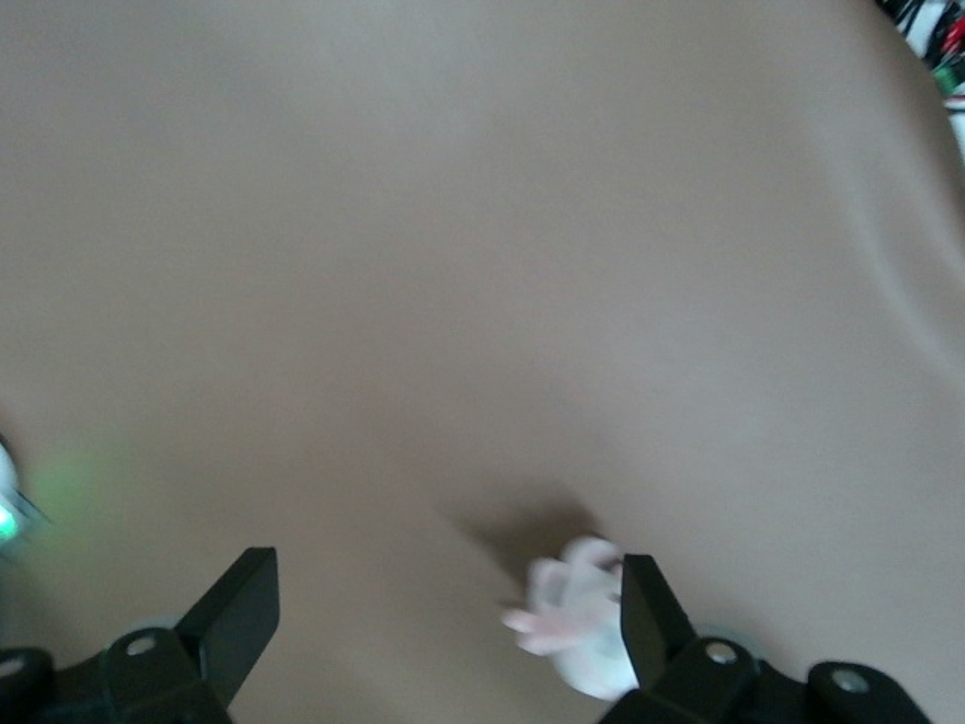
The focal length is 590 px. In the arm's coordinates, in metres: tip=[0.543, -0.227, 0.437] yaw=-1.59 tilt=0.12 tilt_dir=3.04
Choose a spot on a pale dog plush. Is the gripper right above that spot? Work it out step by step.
Pale dog plush: pixel (581, 632)
Going straight down, the gripper lands at: (480, 341)
Error right in the picture ≈ 0.091 m
Error up in the picture ≈ -0.269 m
Picture right, in the arm's axes = (cos(yaw), sin(yaw)) = (cos(-1.59), sin(-1.59)) = (-0.019, -1.000)
Picture up, in the arm's axes = (-sin(yaw), cos(yaw)) = (1.000, -0.019)
Move = error right × picture right + error up × picture up = 0.091 × (-0.019, -1.000) + (-0.269) × (1.000, -0.019) = (-0.271, -0.086) m
Target = tip + move = (0.543, -0.227) + (-0.271, -0.086) = (0.272, -0.313) m
Length of the move = √((-0.271)² + (-0.086)²) = 0.284 m
Lined up (within 0.02 m)? 0.284 ≥ 0.02, so no
